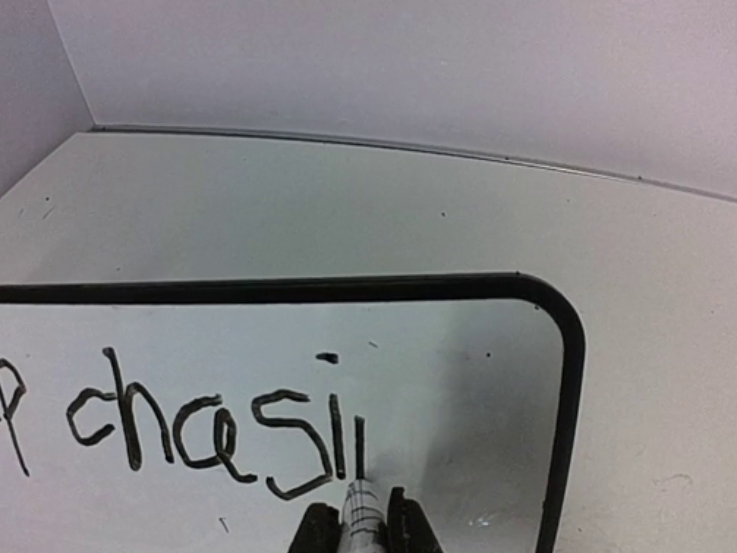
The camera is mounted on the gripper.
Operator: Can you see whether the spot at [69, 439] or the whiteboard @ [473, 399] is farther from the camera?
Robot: The spot at [69, 439]
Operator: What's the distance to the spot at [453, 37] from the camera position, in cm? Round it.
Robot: Roughly 48 cm
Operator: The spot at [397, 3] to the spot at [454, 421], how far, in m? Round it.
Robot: Roughly 0.47 m
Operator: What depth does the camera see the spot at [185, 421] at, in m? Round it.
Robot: Roughly 0.14 m
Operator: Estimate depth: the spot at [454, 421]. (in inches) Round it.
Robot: Roughly 5 in
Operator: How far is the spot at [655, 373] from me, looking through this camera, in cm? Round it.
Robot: Roughly 32 cm
